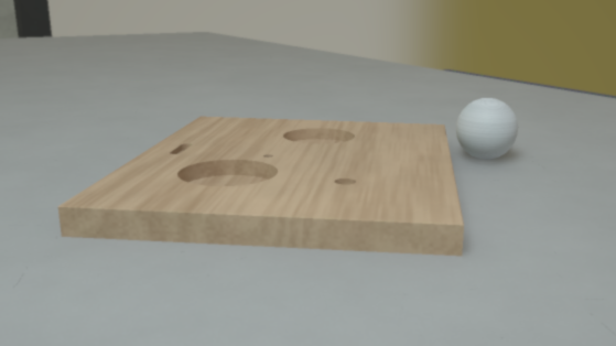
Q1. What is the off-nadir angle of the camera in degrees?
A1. 74

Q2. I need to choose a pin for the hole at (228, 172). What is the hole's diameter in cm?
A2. 5

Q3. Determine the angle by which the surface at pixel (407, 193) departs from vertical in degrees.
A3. 90

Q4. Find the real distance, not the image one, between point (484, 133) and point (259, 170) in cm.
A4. 14

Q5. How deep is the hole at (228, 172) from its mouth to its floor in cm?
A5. 1

